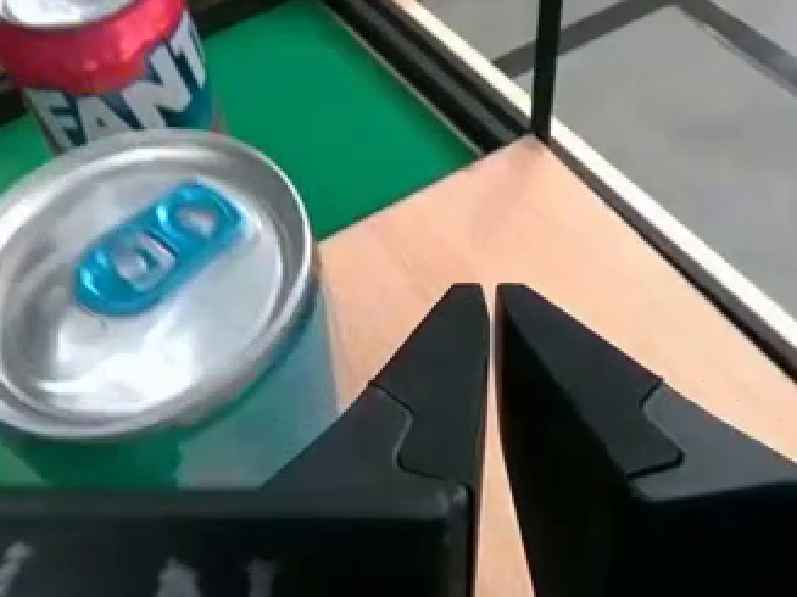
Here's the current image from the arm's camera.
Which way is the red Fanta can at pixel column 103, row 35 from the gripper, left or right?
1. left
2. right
1
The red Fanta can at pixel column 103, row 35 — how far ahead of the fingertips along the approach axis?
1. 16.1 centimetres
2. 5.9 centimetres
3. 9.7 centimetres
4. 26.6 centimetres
1
